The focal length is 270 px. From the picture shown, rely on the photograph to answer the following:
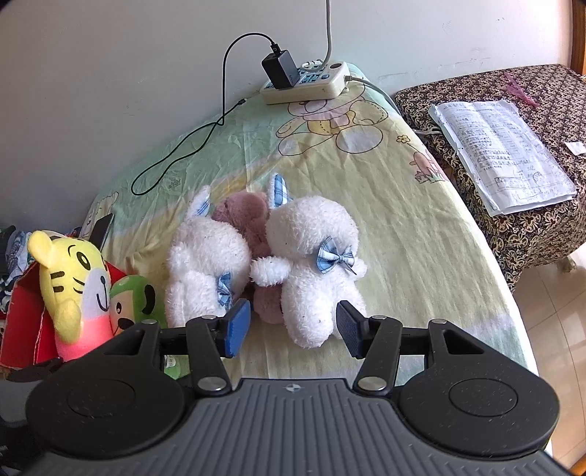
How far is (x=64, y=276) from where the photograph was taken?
18.3cm

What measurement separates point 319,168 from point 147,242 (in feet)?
0.96

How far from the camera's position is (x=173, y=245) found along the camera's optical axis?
7.73 inches

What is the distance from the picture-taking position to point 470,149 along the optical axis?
1.284 feet

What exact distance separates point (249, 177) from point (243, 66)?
30.1 cm

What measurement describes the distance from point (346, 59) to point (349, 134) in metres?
0.30

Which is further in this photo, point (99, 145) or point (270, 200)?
point (99, 145)

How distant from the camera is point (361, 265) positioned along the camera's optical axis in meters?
0.24

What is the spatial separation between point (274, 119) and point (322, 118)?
9.7 centimetres

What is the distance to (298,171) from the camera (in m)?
0.35

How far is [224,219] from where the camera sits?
0.28m

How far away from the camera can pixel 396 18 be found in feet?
1.40

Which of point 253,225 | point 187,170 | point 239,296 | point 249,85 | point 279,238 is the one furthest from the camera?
point 249,85

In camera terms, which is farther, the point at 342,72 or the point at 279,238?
the point at 342,72

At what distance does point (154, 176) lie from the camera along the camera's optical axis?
52.2 centimetres

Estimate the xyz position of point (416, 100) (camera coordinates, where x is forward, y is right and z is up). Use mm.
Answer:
(536, 283, 321)

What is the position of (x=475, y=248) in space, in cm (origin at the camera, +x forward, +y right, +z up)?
(21.0, 16.4, -1.0)

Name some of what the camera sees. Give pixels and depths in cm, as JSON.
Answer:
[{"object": "white bunny", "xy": [315, 264], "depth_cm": 20.0}]
